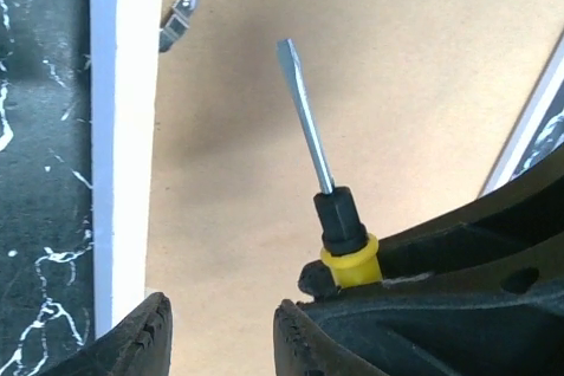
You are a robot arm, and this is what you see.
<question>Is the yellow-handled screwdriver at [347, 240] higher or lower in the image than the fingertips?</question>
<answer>higher</answer>
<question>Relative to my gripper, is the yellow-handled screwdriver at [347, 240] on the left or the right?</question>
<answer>right</answer>
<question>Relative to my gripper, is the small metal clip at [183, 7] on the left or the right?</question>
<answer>left</answer>
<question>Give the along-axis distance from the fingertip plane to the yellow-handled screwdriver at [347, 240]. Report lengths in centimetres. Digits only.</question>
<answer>2.2</answer>
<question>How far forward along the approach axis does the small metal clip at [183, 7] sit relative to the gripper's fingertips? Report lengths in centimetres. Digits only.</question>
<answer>9.0</answer>
